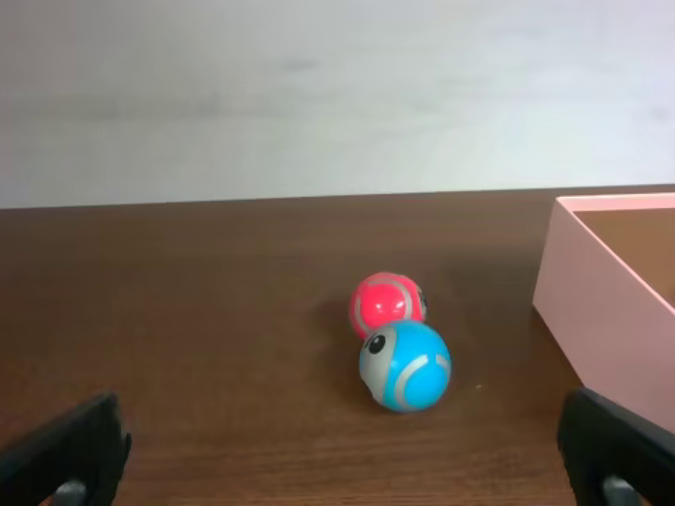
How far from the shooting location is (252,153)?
601 mm

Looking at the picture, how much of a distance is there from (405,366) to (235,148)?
421 millimetres

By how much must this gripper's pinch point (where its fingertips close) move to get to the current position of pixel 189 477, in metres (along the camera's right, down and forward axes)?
(-0.088, 0.098, 0.173)

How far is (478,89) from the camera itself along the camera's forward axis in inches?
22.09

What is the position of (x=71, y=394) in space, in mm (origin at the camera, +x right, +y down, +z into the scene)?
(-192, 102, 330)

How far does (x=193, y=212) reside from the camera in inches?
23.62

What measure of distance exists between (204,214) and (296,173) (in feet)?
0.429

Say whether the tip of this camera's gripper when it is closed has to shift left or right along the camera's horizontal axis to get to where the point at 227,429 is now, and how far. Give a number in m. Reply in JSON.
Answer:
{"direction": "left", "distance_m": 0.073}

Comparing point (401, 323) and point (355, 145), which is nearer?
point (401, 323)

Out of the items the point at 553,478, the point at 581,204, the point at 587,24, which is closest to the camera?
the point at 553,478

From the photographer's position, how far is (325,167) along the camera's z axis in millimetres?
611

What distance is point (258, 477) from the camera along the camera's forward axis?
267 millimetres

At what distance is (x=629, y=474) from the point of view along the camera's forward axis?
2.85 inches

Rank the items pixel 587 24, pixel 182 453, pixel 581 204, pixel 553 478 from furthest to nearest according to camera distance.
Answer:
pixel 587 24, pixel 581 204, pixel 182 453, pixel 553 478

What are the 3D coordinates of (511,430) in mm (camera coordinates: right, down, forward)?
(110, 113, 286)

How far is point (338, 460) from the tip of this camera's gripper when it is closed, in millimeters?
200

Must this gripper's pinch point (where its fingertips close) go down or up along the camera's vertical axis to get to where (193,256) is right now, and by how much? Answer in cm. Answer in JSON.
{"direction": "up", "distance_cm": 3.0}

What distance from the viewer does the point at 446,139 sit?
59.2 centimetres

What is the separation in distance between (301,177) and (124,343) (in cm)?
32.4

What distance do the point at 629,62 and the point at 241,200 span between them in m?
0.521

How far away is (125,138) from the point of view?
0.589 m

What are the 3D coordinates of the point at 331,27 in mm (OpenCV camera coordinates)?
(-7, -261, 527)

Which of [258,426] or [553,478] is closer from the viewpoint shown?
[553,478]

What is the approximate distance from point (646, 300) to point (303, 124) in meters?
0.444

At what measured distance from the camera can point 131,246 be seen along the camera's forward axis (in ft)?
1.719

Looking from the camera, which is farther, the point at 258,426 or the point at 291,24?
the point at 291,24

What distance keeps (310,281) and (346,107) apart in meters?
0.249
